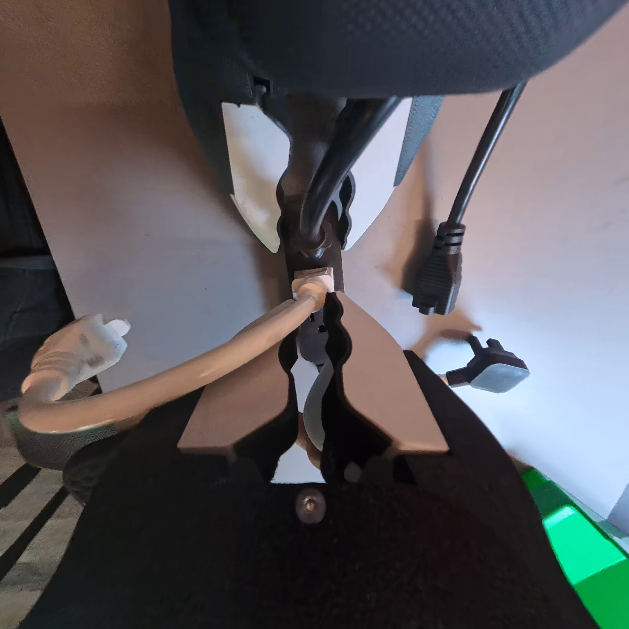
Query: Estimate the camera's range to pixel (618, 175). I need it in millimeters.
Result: Around 189mm.
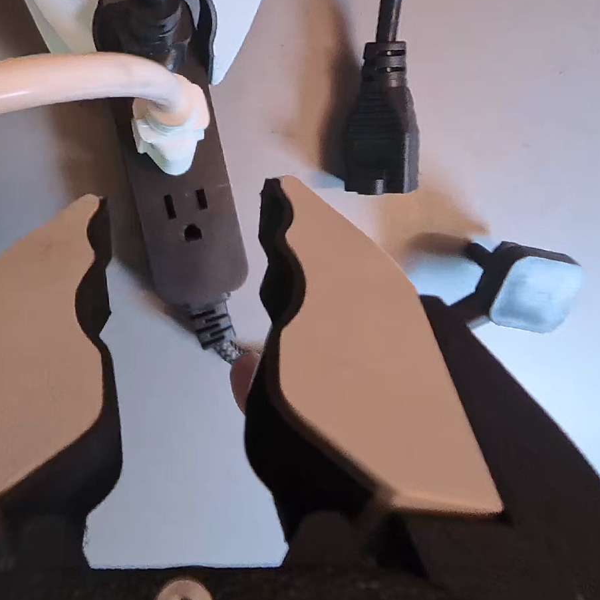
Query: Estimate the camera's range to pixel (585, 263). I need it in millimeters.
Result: Around 299mm.
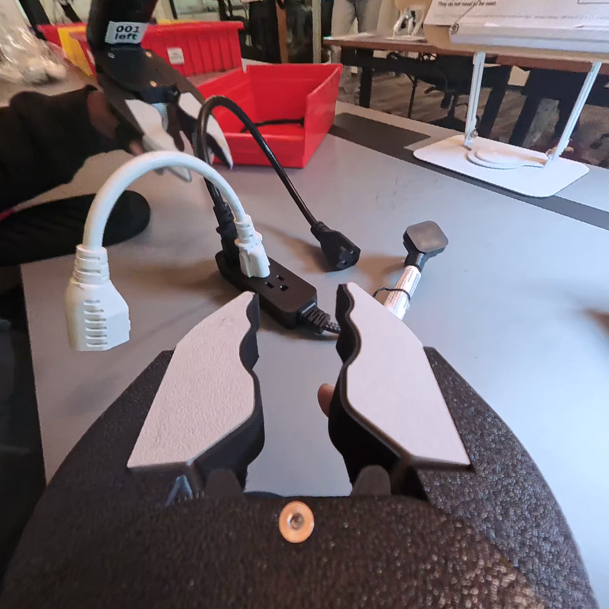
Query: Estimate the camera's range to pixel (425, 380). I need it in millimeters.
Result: Around 80mm.
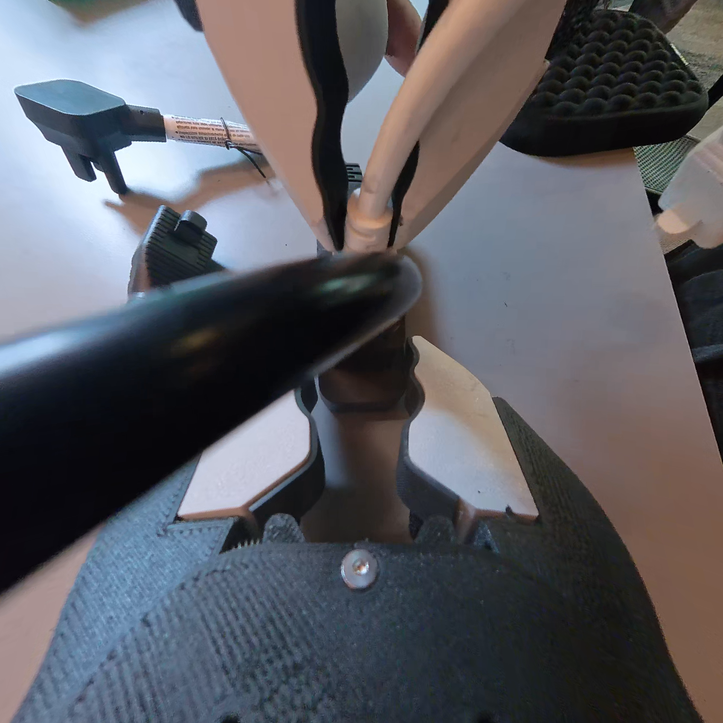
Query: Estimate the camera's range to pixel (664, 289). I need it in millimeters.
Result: Around 186mm.
